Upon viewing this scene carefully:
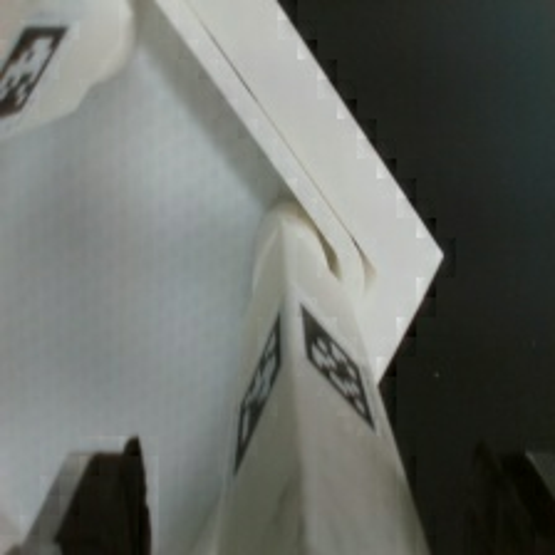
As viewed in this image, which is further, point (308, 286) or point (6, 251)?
point (6, 251)

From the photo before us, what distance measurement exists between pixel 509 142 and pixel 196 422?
173mm

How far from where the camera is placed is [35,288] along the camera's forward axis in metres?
0.187

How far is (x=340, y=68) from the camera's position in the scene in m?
0.179

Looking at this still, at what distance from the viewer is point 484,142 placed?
189 millimetres

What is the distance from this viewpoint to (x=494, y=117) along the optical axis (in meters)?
0.187

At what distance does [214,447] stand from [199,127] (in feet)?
0.306

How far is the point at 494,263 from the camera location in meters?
0.200

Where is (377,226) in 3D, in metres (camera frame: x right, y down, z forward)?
(0.040, -0.011, 0.164)

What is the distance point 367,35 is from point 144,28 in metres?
0.098

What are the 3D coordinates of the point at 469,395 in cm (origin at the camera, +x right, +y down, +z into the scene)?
(10.2, 3.7, 21.2)

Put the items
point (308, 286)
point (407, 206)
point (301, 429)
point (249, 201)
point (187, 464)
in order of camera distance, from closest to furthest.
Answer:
point (301, 429)
point (308, 286)
point (407, 206)
point (249, 201)
point (187, 464)

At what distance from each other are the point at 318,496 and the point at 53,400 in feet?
0.598

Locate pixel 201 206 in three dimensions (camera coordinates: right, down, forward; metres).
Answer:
(-0.038, -0.018, 0.185)

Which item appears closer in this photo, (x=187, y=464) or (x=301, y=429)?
(x=301, y=429)

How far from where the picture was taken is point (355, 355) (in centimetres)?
11.6

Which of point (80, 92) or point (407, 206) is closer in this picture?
point (80, 92)

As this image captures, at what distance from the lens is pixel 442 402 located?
0.212 metres

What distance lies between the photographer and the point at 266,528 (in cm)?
6.8

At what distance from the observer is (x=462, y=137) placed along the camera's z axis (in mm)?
188

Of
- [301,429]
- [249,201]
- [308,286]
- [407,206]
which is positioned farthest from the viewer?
[249,201]

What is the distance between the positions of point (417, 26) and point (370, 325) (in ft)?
0.261

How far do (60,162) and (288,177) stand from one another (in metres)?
0.105
